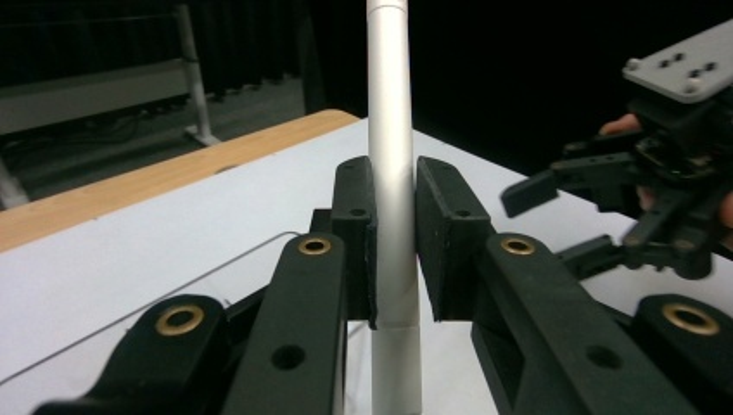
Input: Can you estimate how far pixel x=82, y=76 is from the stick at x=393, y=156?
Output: About 174.7 cm
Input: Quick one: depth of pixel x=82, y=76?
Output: About 140.4 cm
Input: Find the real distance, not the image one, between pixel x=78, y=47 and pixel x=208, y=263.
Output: About 181.3 cm
